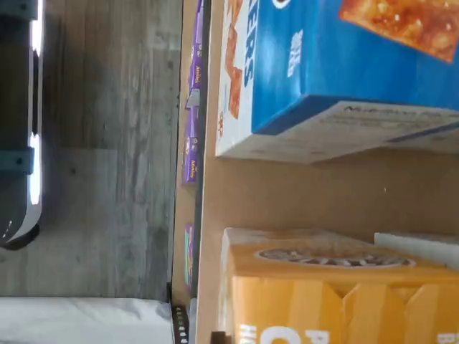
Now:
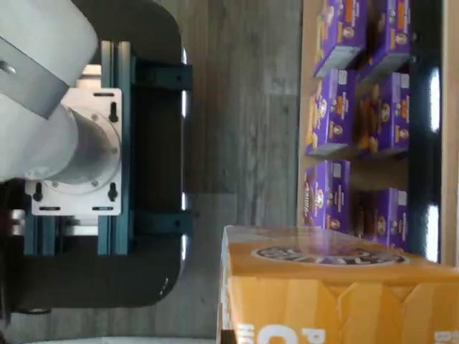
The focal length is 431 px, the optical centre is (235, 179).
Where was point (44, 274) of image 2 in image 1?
out of view
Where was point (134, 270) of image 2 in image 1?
out of view
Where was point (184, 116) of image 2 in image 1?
[38, 51]
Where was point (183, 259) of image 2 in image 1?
[32, 202]
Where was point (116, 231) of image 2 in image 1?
out of view
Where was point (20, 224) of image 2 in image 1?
out of view
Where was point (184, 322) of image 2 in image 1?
[58, 282]
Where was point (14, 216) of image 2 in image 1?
out of view
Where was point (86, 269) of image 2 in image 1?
out of view
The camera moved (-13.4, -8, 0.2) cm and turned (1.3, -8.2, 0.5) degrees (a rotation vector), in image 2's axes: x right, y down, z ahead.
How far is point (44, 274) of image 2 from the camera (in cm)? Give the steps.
Match in image 1: out of view, so can't triangulate
Estimated depth: about 68.6 cm
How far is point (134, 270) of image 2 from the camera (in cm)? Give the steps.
Match in image 1: out of view, so can't triangulate
Estimated depth: about 69.8 cm
